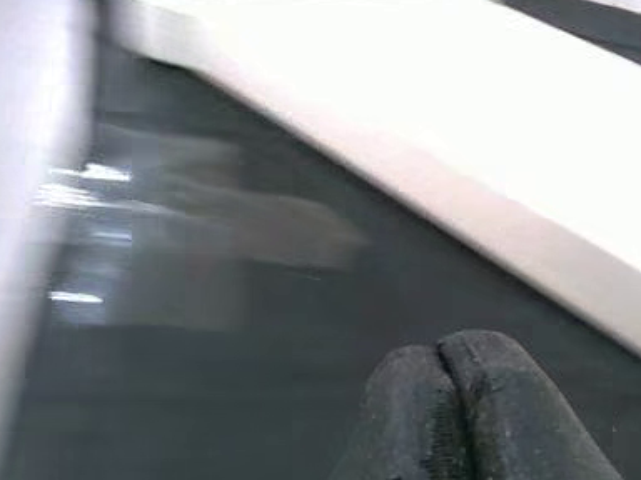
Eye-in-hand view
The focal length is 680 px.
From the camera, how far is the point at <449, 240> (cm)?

In camera coordinates, the point at <449, 240> has a depth of 32.3cm.

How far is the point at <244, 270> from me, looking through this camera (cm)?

From the lens, the point at <244, 270> is about 27.0cm away.

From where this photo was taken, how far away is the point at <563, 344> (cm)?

From where the picture was taken, the point at <563, 344> is about 27.4cm away.

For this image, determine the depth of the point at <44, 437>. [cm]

The camera is separated from the point at <44, 437> by 18.9cm.

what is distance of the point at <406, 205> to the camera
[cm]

The camera is separated from the point at <406, 205> by 34.1cm.

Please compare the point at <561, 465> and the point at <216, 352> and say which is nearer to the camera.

Comparing the point at <561, 465> with the point at <216, 352>, the nearer to the camera is the point at <561, 465>.

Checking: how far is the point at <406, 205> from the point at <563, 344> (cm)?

The distance separating the point at <406, 205> and the point at <563, 344> is roughly 10.7cm.

